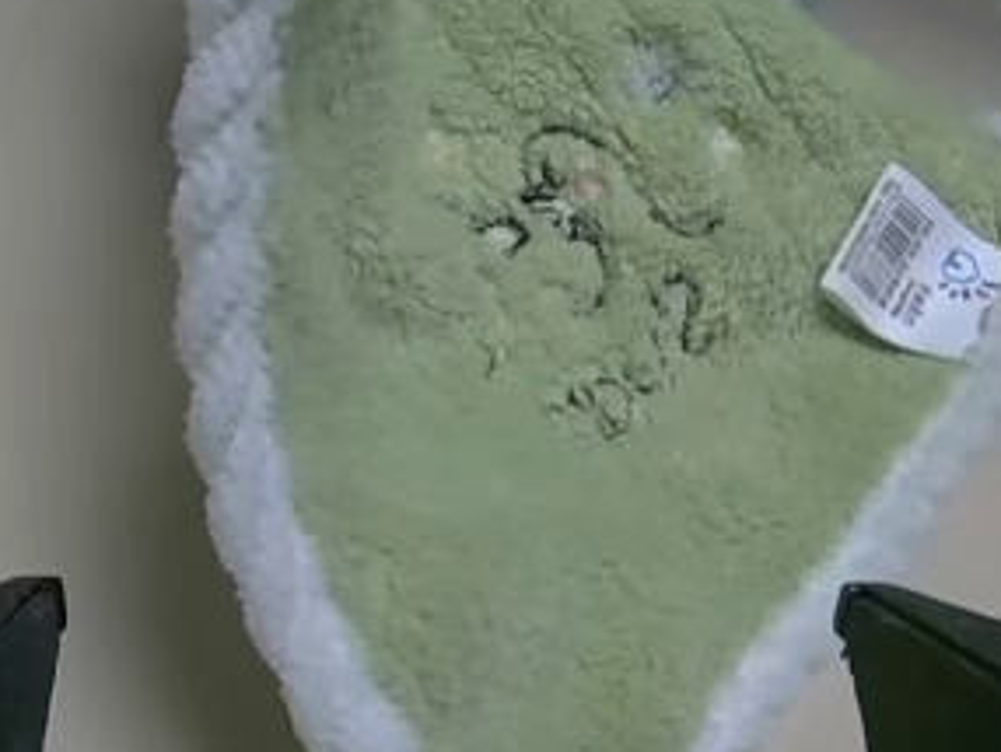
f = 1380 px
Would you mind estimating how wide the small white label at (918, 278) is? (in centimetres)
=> About 2.8 centimetres, judging by the image.
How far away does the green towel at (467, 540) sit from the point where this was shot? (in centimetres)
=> Approximately 18.9 centimetres.
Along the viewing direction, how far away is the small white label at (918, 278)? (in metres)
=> I'd say 0.239 metres.
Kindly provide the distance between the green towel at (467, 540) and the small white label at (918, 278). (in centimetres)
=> It's about 10.7 centimetres.
